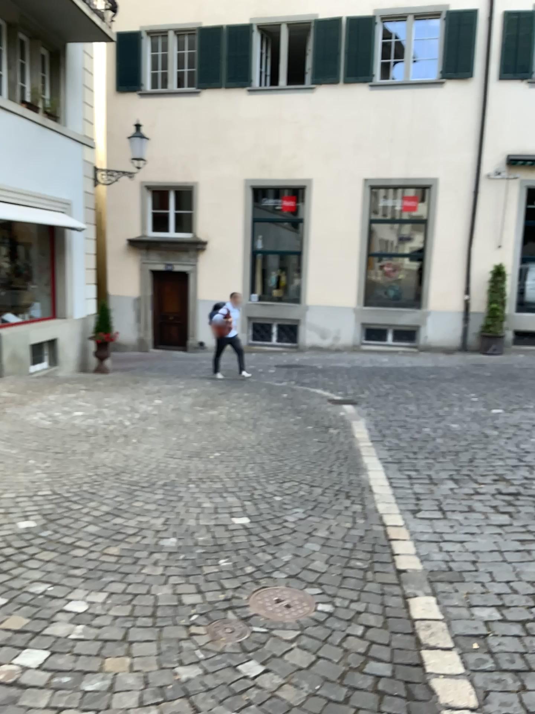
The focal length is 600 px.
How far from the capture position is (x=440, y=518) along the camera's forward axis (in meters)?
3.79

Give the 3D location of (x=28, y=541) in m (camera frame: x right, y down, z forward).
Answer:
(-1.30, 1.01, 3.24)

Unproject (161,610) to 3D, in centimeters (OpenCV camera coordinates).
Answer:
(-46, 110, 258)

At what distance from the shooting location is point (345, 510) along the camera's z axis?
3.94m

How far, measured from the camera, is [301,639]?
7.97 feet

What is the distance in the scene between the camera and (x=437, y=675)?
2.22 m

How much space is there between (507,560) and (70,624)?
2.19 metres

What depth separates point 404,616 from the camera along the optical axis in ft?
8.59

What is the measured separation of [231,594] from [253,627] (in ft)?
0.96

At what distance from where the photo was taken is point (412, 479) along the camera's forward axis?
461 centimetres

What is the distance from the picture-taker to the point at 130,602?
2639mm

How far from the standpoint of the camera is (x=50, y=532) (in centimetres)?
337

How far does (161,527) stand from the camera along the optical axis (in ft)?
11.6

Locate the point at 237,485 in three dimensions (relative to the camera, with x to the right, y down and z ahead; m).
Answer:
(-0.23, 0.96, 4.39)

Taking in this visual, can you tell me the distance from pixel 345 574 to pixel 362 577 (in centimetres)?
8
